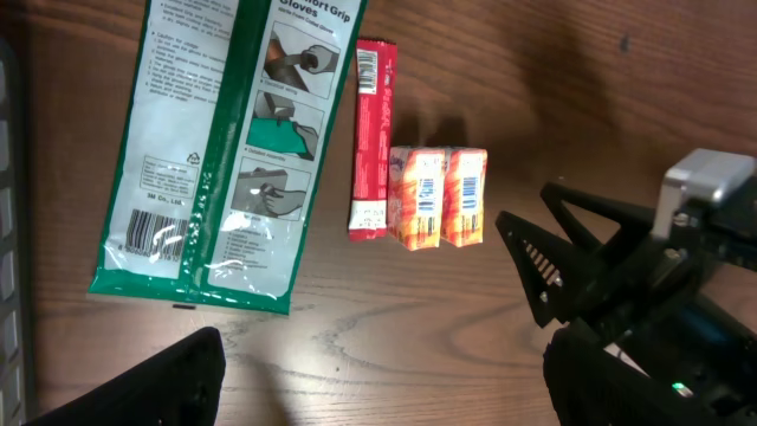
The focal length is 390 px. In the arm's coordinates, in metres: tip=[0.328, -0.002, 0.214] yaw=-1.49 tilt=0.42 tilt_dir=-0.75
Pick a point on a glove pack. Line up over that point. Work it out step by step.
Glove pack: pixel (213, 141)
Spot straight below the gripper: (293, 210)
Offset right in the picture ≈ -0.053 m
Offset up in the picture ≈ 0.050 m
Picture right, in the arm's axes = (cos(yaw), sin(yaw)) = (cos(-1.49), sin(-1.49)) = (0.081, -0.997)
Picture up, in the arm's axes = (-sin(yaw), cos(yaw)) = (0.997, 0.081)
Move = offset right × picture right + offset up × picture up = -0.053 × (0.081, -0.997) + 0.050 × (0.997, 0.081) = (0.046, 0.057) m
New position = tip + move = (0.328, -0.002) + (0.046, 0.057) = (0.374, 0.055) m
Distance to move = √(0.046² + 0.057²) = 0.073 m
Lined up to begin with (within 0.02 m)? 0.073 ≥ 0.02, so no
